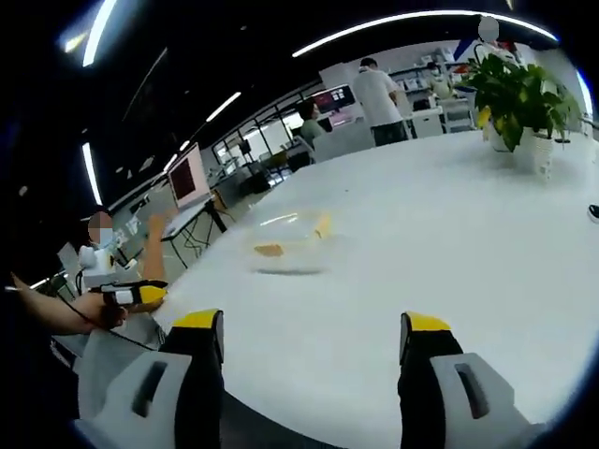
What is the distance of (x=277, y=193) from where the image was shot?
987 mm

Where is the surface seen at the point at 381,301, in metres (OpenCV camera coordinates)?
(0.100, 0.098, 0.238)

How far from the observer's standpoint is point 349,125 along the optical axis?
4.518 ft

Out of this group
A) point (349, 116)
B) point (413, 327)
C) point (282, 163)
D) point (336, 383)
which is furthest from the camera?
point (282, 163)

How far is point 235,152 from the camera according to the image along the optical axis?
5.49 meters

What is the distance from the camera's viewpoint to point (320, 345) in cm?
21.8

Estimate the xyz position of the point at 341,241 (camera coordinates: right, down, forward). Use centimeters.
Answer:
(7.1, 2.8, 39.8)

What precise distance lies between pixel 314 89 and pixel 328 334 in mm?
5797

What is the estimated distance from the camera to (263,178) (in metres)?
4.97

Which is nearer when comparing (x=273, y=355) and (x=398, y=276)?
(x=273, y=355)

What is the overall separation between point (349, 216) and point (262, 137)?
544.9 centimetres

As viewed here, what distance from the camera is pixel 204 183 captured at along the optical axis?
29.42 inches

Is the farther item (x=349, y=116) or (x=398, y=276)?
(x=349, y=116)

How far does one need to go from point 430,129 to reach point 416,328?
11.153ft

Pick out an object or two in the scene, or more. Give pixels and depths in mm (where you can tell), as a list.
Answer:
- container [288, 238]: 501 mm
- tabletop [440, 235]: 284 mm
- potted plant [517, 94]

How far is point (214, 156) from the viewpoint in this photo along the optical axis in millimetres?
5643

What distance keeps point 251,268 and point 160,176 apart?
5856 mm

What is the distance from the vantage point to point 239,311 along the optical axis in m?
0.33
